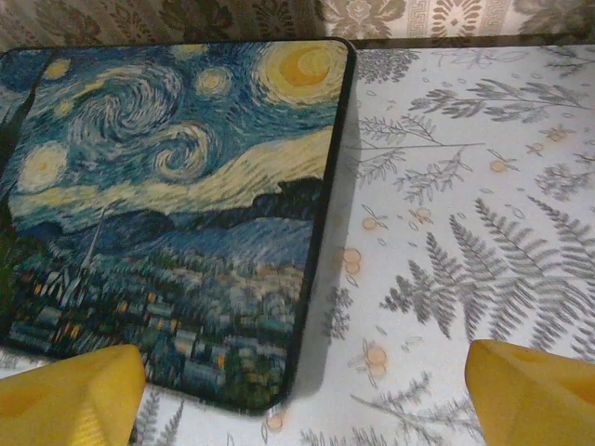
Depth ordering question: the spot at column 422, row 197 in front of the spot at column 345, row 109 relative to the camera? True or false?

False.

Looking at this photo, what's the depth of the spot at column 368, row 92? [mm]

273

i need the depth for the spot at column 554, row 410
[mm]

63

